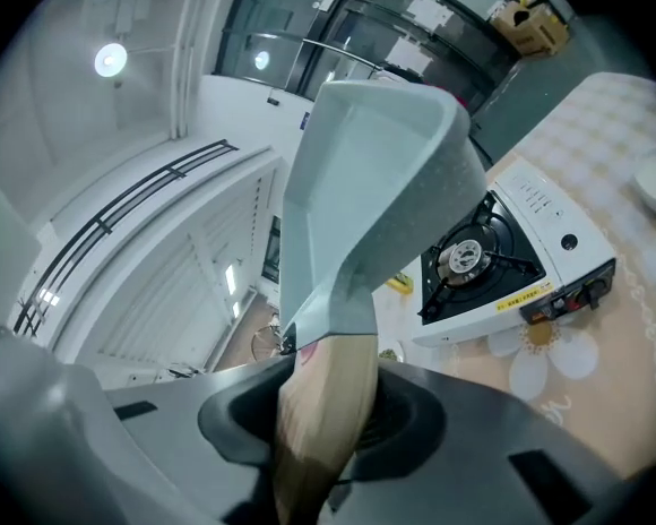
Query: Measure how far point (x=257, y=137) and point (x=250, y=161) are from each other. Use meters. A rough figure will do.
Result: Around 0.76 meters.
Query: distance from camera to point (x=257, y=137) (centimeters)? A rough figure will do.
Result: Around 272 centimeters.
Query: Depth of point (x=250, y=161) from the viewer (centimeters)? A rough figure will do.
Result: Around 245 centimeters.
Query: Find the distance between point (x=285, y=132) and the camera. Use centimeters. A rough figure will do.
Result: Around 258 centimeters.
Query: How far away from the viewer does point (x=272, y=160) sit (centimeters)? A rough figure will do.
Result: Around 270 centimeters.
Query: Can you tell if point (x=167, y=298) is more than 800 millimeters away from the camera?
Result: Yes.
